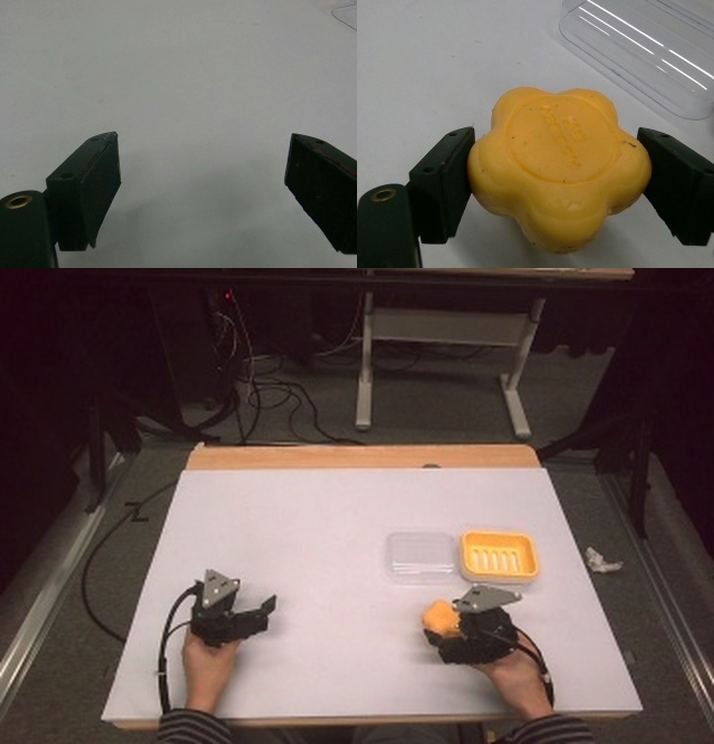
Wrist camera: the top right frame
Is the flower-shaped orange soap bar at (560, 164)'s width under 130 mm? Yes or no? -> Yes.
please estimate depth for the flower-shaped orange soap bar at (560, 164)
A rough figure will do. Use a full sentence. -> Seen from the camera, the flower-shaped orange soap bar at (560, 164) lies at a depth of 69 mm.
